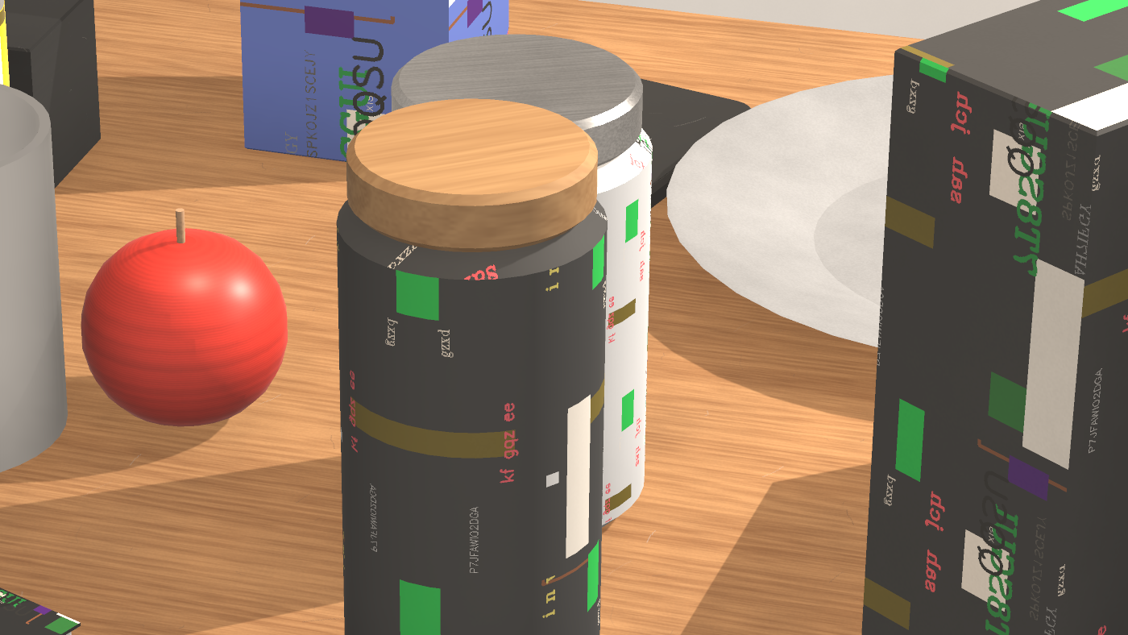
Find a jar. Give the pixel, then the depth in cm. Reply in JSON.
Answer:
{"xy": [471, 372], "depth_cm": 85.6}

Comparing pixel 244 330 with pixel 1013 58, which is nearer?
pixel 1013 58

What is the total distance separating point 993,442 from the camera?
782 millimetres

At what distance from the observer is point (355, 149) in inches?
33.97

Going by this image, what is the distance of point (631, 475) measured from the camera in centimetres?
100.0

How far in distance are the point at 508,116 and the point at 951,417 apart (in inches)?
6.00

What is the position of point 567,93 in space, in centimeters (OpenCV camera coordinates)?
(0.1, -6.0, 95.7)

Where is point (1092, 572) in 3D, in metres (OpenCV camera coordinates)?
(0.116, 0.056, 0.786)

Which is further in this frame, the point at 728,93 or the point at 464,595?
the point at 728,93

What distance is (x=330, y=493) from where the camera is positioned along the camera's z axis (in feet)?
3.353

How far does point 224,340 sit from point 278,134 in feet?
0.702

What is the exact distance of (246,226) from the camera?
1180 millimetres

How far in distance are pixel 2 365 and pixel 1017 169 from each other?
1.216 feet

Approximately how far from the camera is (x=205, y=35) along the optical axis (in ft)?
4.353

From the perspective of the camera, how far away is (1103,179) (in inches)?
29.04

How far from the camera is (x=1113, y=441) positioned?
2.537ft

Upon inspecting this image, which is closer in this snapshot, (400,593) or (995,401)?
(995,401)

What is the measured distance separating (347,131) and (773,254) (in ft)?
0.546
